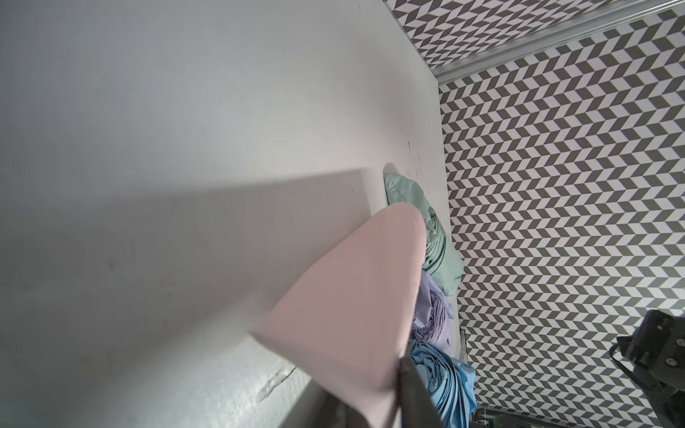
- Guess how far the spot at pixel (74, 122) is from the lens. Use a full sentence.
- The spot at pixel (74, 122) lies at roughly 2.8 inches from the camera.
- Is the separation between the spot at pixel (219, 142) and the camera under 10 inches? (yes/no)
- yes
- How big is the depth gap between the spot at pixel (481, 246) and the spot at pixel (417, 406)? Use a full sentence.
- The depth offset of the spot at pixel (481, 246) relative to the spot at pixel (417, 406) is 24.8 inches.
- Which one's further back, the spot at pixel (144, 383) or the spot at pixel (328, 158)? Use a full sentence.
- Comparing how far the spot at pixel (144, 383) and the spot at pixel (328, 158) are from the camera, the farther is the spot at pixel (328, 158).
